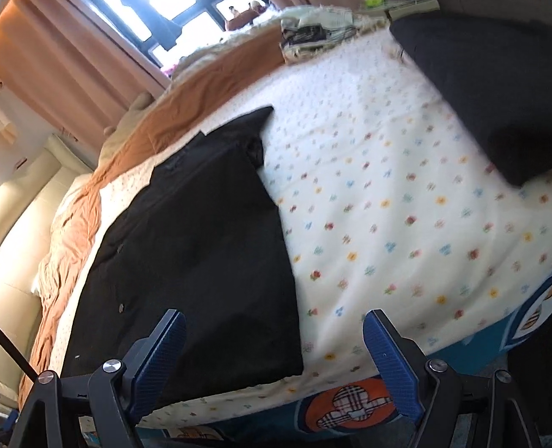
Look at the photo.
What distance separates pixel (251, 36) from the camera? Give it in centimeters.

88.5 cm.

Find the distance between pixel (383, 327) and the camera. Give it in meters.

0.094 m.

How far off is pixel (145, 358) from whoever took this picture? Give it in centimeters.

7.4 cm.

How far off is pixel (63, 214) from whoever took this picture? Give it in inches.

43.0 in.

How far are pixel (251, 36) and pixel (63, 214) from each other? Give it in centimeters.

127.3 cm.

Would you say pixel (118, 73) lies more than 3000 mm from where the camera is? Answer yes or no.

No.

